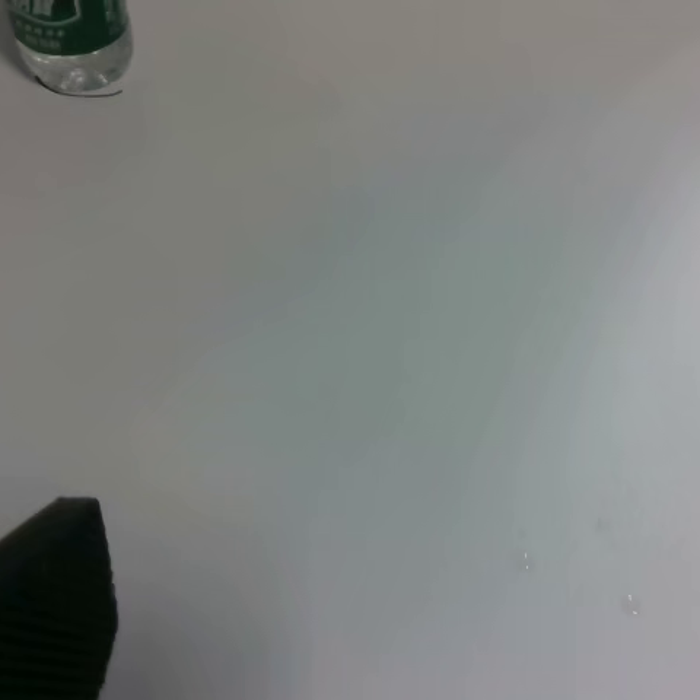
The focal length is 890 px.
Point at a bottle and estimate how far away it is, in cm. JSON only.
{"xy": [76, 43], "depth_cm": 45.4}
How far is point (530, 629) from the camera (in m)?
0.327
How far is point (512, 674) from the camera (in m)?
0.316
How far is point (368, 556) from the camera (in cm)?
33.9
